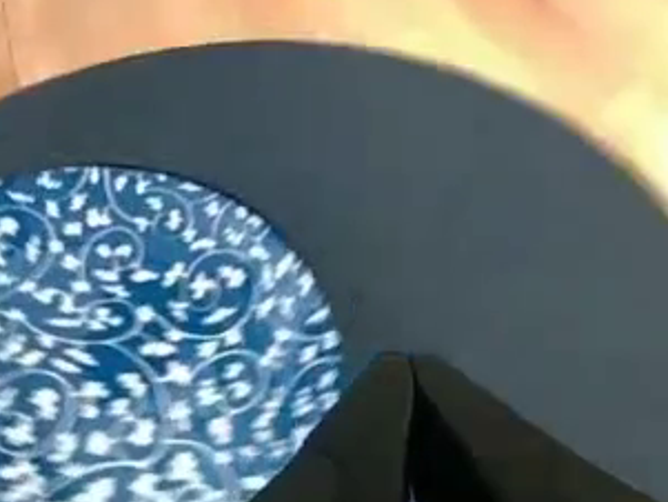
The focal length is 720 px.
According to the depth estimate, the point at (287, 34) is 38.1 cm from the camera.
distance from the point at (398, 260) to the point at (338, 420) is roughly 19.7 cm
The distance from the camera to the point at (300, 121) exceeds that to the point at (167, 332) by 8.0 cm.
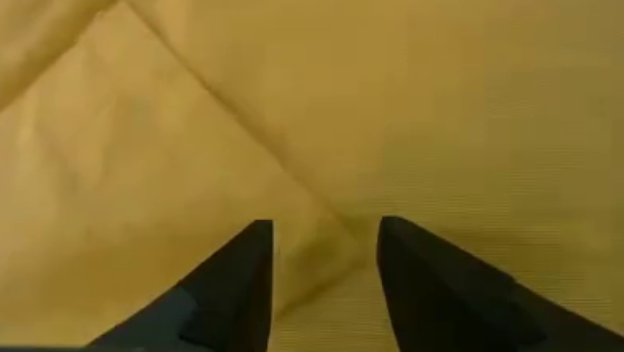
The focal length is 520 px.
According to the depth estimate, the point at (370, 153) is 12.9 cm from the camera.
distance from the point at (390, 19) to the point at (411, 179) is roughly 4.4 cm
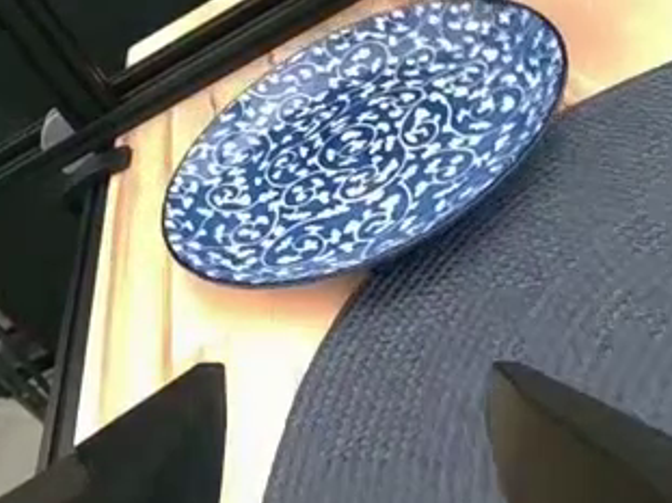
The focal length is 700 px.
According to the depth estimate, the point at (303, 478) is 24.3 cm from the camera.
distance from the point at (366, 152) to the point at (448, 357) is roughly 13.3 cm
